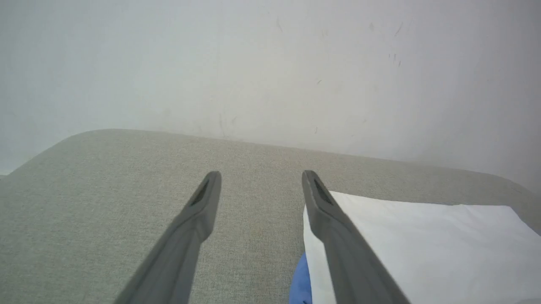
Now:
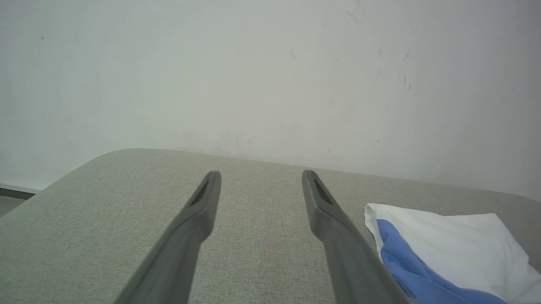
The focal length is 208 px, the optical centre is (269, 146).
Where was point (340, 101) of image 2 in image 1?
[328, 79]
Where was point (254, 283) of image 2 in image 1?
[239, 274]
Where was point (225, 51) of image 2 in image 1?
[204, 19]
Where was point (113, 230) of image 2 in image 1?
[83, 222]
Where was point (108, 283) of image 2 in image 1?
[78, 282]
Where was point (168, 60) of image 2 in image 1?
[139, 28]
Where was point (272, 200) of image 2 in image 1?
[258, 184]
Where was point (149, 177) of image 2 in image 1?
[123, 161]
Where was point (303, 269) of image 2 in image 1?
[289, 257]
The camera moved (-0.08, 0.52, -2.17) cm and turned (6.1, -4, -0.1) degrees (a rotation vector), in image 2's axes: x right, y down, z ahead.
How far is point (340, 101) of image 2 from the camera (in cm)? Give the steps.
In image 1: (328, 79)
Lens distortion: small
Without the rotation = (328, 79) rotated by (-6.1, 4, 0.1) degrees = (342, 102)
Shift in x = 342 - 340 = 2 px, too small to triangulate
Depth ≈ 53.3 cm
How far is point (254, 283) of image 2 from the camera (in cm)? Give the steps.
In image 1: (239, 274)
Lens distortion: small
Without the rotation = (239, 274) rotated by (-6.1, 4, 0.1) degrees = (252, 306)
Shift in y = 306 - 283 = 23 px
Pixels from centre = 306 - 146 = 160 px
Depth = (focal length · move down - pixels from centre · move ahead) / shift = (208 · 0.52 - 160 · (-2.17)) / 23 = (108.16 - (-347.2)) / 23 = 455.36 / 23 = 19.8 cm
